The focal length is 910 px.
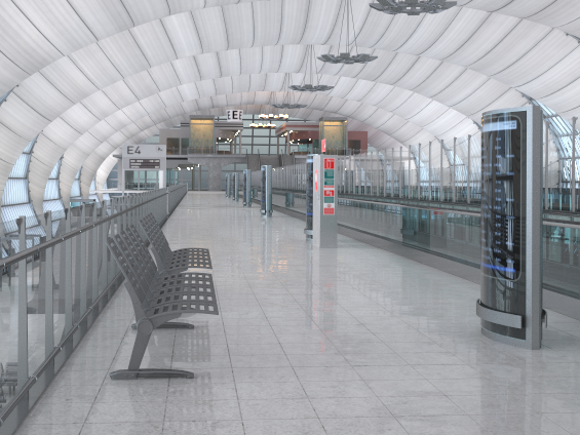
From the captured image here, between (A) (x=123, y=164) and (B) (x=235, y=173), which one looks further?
(B) (x=235, y=173)

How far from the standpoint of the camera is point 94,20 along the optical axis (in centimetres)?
4594

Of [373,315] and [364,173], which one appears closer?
[373,315]

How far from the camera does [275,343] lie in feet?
23.9

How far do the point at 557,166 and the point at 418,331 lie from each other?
618 cm

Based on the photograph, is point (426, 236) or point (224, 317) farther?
point (426, 236)

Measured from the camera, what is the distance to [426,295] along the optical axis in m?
10.3

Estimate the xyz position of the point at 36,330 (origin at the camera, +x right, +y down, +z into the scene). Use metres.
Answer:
(-1.65, 0.73, 5.97)

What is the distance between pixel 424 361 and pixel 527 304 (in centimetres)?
107

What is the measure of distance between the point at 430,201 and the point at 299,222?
10382 mm

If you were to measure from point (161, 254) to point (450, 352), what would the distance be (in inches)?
137

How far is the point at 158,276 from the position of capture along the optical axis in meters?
8.15

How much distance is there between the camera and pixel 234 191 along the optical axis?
58.5 m

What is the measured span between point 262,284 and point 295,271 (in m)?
1.77

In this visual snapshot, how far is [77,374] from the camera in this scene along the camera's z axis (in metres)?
6.06

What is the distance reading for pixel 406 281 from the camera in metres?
11.8

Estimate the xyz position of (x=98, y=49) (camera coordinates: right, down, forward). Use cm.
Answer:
(-1306, -1142, 6151)

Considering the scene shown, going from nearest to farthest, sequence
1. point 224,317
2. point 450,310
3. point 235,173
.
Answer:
1. point 224,317
2. point 450,310
3. point 235,173

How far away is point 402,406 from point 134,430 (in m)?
1.53

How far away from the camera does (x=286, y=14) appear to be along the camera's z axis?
62.8m

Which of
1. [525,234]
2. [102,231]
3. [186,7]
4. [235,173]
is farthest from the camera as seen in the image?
[235,173]

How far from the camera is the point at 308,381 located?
591 centimetres

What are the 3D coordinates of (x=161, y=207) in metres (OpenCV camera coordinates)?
(-3.87, -0.30, 27.51)
